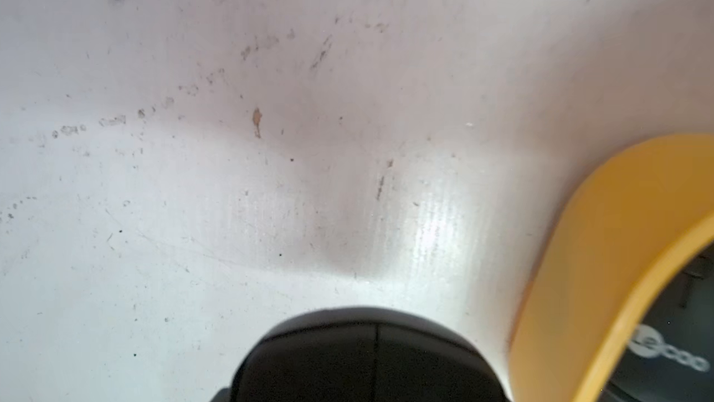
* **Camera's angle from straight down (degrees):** 23
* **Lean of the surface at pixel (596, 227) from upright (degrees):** 10
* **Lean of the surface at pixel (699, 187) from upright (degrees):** 6
